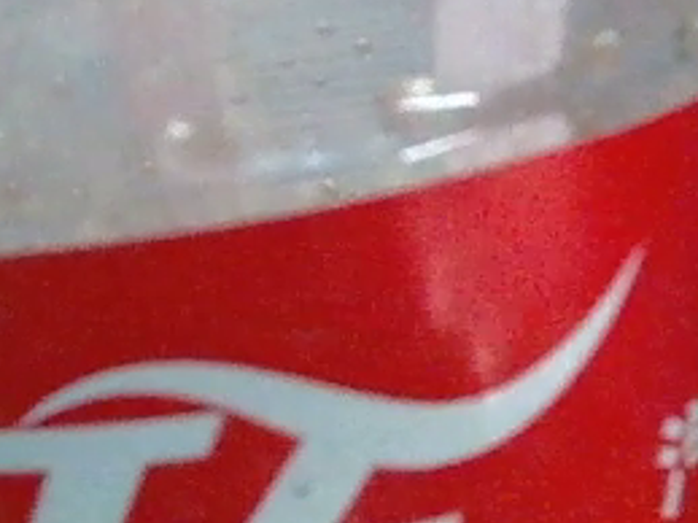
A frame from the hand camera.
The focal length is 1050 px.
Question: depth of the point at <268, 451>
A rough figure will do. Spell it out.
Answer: Five centimetres.

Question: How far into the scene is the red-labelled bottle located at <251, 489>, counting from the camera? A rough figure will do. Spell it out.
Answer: Five centimetres.

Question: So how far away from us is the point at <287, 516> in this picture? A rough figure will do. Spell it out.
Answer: Five centimetres.

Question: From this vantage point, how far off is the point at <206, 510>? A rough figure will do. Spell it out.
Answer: Five centimetres.

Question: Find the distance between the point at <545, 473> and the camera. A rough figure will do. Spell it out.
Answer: Five centimetres.

